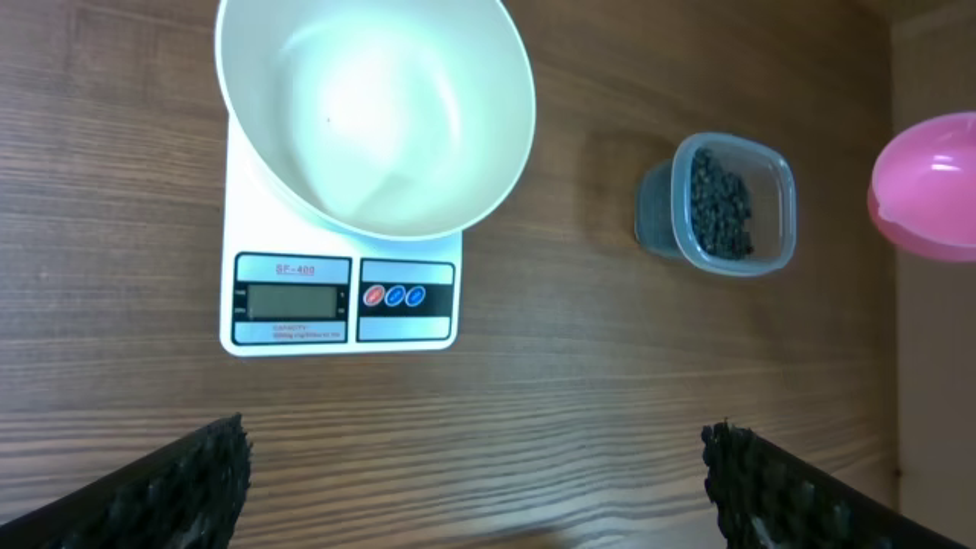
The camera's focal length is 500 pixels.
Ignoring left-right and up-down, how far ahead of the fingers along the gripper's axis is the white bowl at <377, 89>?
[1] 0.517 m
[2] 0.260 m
2
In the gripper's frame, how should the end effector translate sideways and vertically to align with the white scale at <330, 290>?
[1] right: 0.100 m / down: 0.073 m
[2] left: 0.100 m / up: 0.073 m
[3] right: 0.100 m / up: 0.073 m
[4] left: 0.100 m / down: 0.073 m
4
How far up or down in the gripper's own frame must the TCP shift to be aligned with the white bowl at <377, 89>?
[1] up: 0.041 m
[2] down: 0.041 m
1
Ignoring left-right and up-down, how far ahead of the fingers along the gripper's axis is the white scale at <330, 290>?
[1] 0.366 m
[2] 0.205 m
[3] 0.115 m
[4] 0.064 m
2
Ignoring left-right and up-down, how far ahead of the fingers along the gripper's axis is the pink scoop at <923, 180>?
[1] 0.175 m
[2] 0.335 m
1
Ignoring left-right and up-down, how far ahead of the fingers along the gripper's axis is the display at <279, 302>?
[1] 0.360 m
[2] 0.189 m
2
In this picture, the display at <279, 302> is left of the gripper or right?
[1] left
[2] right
1
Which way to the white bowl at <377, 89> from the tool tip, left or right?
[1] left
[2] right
1
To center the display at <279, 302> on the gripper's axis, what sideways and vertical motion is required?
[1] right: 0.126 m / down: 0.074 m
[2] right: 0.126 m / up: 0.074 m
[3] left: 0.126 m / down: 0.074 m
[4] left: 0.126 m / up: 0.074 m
3
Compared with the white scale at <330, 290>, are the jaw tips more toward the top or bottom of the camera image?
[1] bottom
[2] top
1
